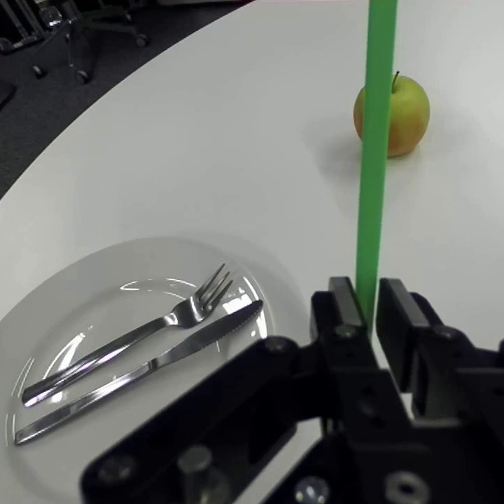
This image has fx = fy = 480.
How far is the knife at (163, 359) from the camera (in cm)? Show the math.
Real size ≈ 20.1 cm
Opposite edges: (14, 441), (263, 305)
Apparent size = √((263 - 14)² + (441 - 305)²) = 284 px
Distance from the camera = focal length × real size / apparent size = 480 × 20.1 / 284 = 34.0 cm
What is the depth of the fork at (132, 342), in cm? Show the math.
Real size ≈ 17.7 cm
Opposite edges: (31, 406), (231, 280)
Apparent size = √((231 - 31)² + (406 - 280)²) = 236 px
Distance from the camera = focal length × real size / apparent size = 480 × 17.7 / 236 = 36.0 cm
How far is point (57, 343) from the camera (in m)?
0.392
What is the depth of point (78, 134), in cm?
63.2
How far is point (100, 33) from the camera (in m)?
2.715
